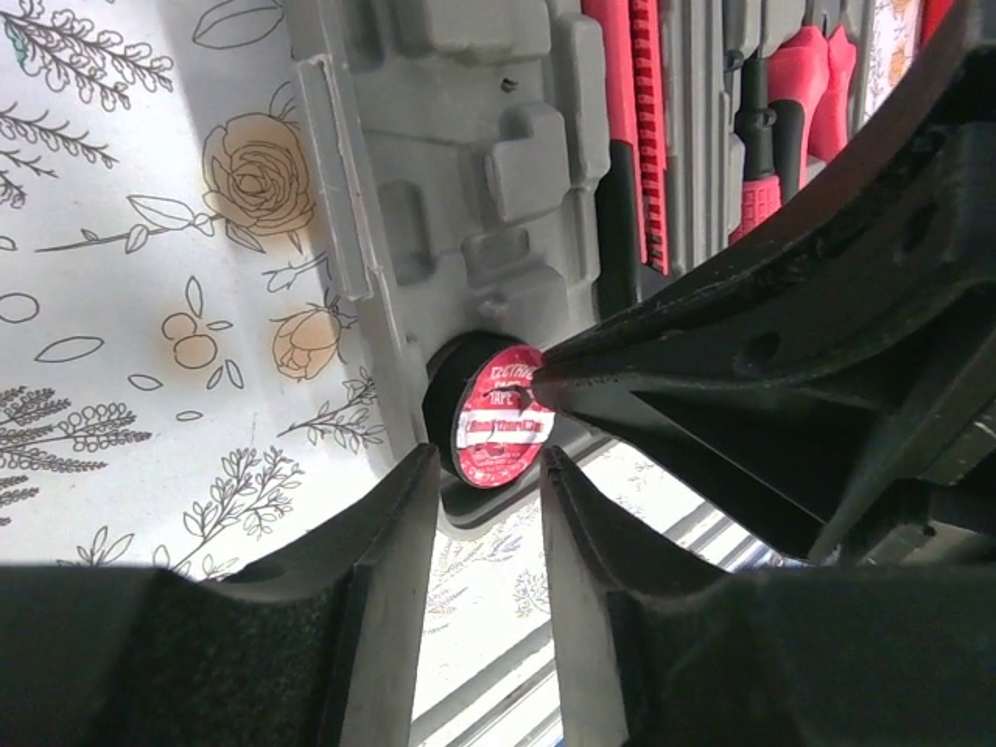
Q: What's the distance from the claw tips to the red label (inches)? A rough figure will do.
A: 1
